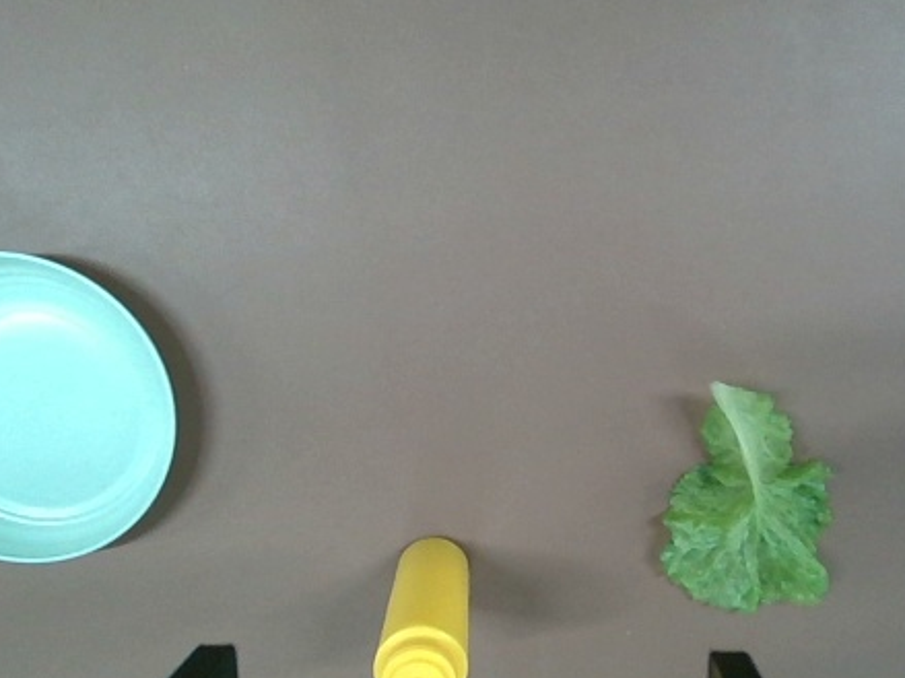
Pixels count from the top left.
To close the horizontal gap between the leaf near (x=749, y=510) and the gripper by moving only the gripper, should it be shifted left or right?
Right
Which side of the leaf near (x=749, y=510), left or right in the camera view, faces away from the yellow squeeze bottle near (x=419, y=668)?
Right
